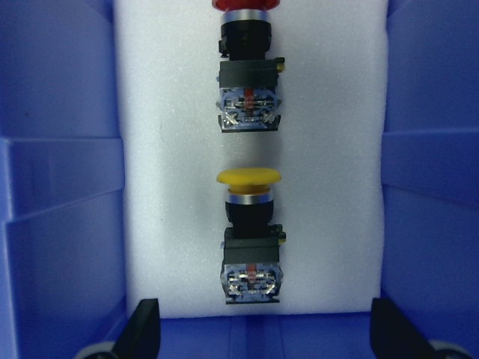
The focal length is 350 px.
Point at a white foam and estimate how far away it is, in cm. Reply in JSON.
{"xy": [325, 147], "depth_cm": 22.4}
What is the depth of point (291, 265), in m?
0.23
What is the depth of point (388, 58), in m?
0.22
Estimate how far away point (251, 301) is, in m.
0.21
